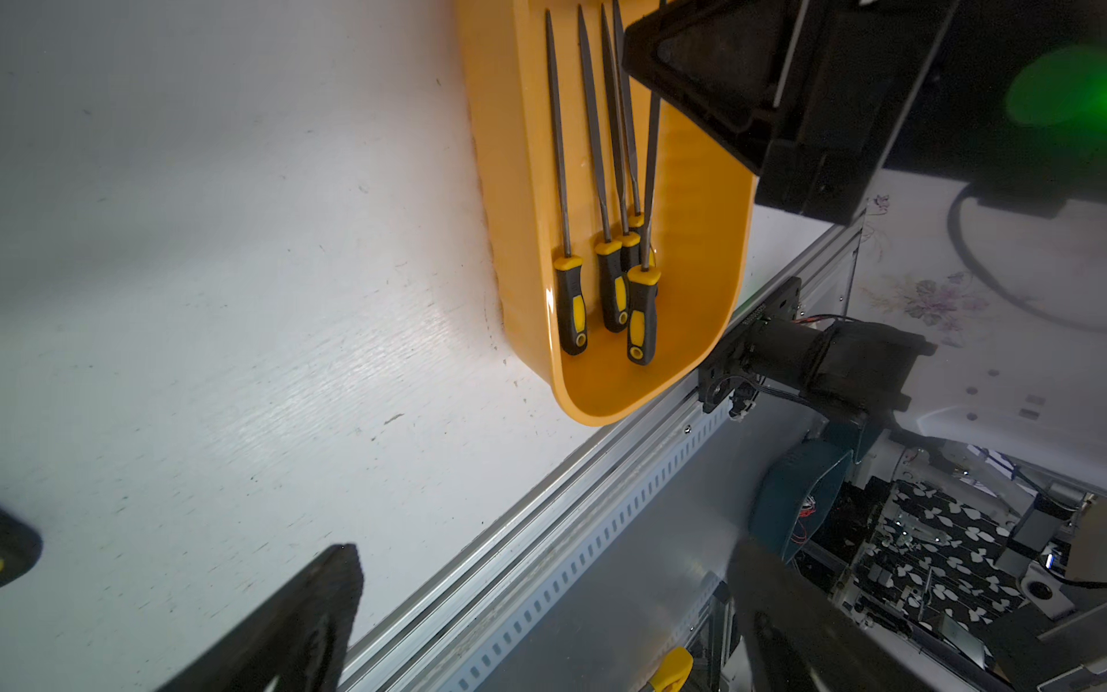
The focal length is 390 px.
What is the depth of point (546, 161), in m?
0.214
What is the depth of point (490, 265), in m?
0.214
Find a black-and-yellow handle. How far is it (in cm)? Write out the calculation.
Position in the image: (643, 279)
Edge pixels: (640, 364), (643, 270)
Size in pixels = √((643 - 640)² + (364 - 270)²) = 94 px
Physical size ≈ 5.6 cm
Depth = focal length × physical size / size in pixels = 390 × 5.6 / 94 = 23.2 cm
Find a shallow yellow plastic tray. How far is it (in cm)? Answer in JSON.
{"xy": [705, 185], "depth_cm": 25.8}
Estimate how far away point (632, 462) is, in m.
0.369
